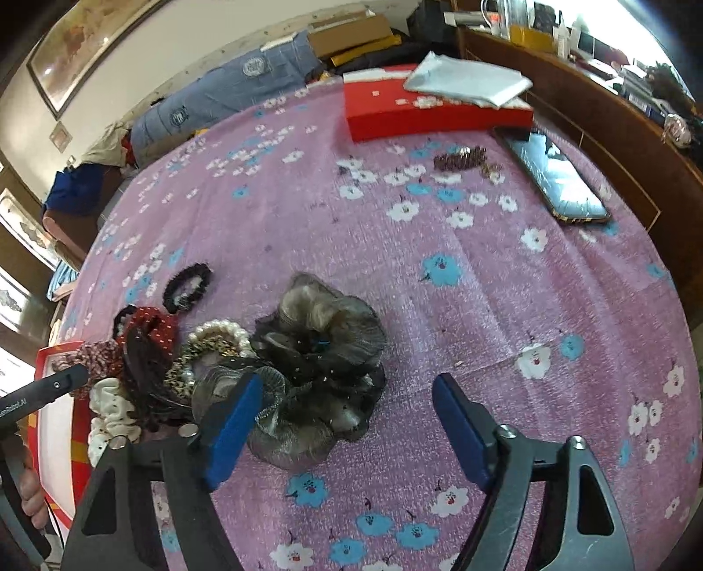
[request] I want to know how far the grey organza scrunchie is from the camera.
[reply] The camera is 129mm from the grey organza scrunchie.
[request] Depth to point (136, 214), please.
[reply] It's roughly 372mm from the lens.
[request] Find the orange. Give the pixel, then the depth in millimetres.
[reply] The camera can't see the orange from here.
